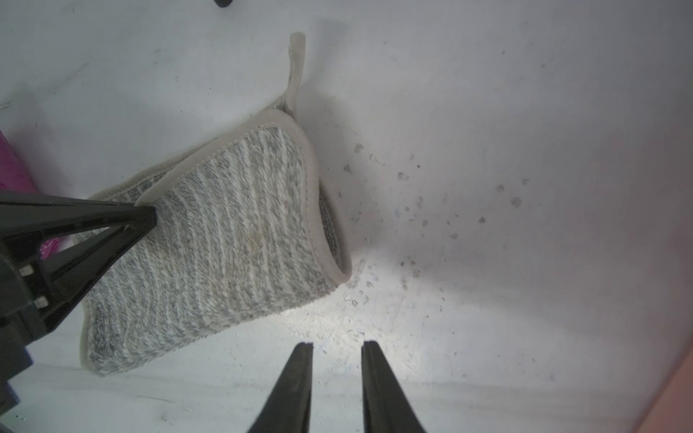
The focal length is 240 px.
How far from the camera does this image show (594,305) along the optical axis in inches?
4.90

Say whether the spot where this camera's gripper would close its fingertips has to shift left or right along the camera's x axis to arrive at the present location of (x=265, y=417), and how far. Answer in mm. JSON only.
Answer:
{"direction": "left", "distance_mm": 19}

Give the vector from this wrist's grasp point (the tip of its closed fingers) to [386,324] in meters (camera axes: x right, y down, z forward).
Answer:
(0.028, 0.012, 0.055)

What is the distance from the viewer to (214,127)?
16.8cm

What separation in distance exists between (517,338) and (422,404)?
67 millimetres

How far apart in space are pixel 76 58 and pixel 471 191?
31.3 centimetres

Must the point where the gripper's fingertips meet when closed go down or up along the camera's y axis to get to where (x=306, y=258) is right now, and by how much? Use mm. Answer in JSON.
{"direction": "up", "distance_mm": 30}

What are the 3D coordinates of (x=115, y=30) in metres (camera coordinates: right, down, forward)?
(-0.172, -0.134, 0.186)

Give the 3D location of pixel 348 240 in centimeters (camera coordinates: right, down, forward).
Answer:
(0.6, 1.4, 15.2)

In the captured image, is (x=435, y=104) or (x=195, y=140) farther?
(x=195, y=140)

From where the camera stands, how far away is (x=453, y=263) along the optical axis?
0.456ft

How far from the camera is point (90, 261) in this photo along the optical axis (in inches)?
4.80

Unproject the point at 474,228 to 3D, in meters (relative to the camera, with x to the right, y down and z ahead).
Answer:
(0.075, 0.006, 0.135)

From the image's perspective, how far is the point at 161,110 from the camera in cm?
17.8

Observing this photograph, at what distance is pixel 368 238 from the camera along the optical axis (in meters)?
0.149

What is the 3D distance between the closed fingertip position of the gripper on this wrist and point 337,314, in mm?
63

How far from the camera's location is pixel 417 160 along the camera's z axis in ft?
0.459

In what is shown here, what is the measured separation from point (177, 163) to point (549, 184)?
23.2 centimetres

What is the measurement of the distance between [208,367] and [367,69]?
0.224 m

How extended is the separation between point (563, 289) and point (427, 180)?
0.290 ft

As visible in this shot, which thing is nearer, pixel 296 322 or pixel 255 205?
pixel 255 205

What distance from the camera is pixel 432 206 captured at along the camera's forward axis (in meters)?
0.140

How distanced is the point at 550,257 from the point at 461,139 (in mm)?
75

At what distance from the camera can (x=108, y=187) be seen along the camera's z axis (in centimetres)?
19.3
